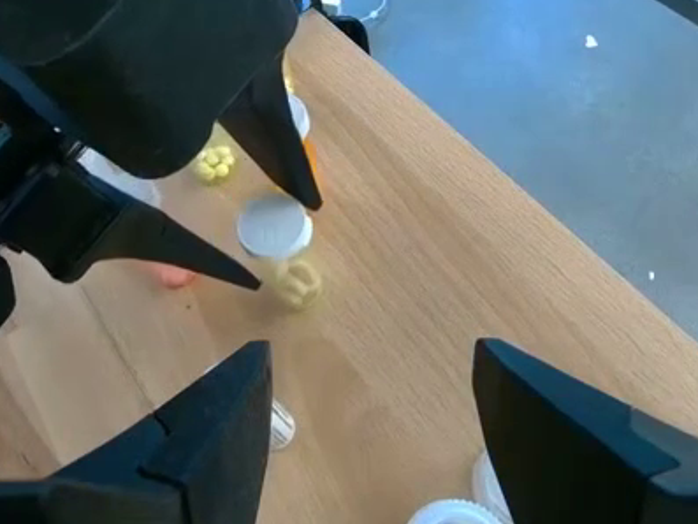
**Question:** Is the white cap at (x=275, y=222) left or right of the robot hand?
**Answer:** left

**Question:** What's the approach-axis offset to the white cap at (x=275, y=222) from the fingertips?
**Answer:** 101 mm

